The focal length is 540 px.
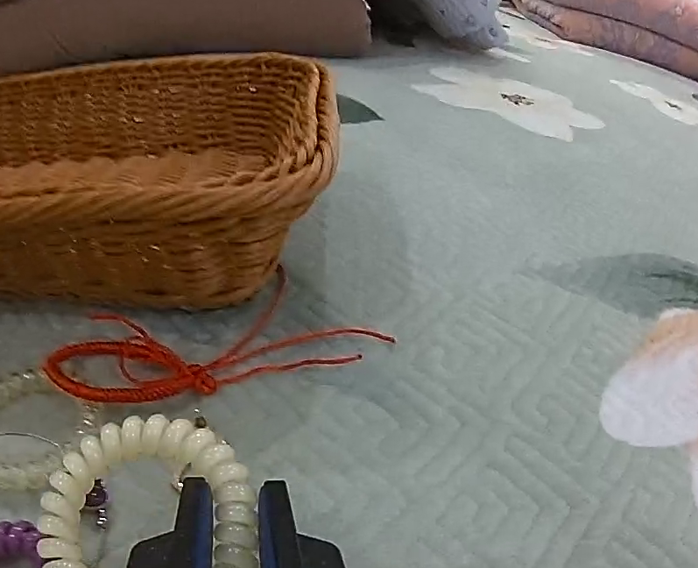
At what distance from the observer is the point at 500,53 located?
73.1cm

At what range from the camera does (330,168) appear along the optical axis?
16.7 cm

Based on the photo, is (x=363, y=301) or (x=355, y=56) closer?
(x=363, y=301)

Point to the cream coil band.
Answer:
(141, 476)

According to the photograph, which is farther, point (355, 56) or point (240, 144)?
point (355, 56)

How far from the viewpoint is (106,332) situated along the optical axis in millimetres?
189

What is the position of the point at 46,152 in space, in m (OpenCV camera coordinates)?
(-0.184, -0.090, 0.294)

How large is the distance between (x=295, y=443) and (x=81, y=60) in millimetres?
601

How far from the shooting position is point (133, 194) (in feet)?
0.47

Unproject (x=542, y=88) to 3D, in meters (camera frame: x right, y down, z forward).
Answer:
(0.232, -0.228, 0.572)

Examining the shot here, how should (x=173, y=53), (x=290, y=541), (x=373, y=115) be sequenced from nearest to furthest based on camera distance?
(x=290, y=541) < (x=373, y=115) < (x=173, y=53)

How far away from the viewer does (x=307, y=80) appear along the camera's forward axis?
0.27 metres

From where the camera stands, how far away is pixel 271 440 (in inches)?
6.25

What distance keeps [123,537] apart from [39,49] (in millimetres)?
628

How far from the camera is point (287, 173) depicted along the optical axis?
162 mm

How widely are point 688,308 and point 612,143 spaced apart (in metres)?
0.25

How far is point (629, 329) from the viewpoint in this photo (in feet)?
0.73

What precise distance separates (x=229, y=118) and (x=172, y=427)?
224mm
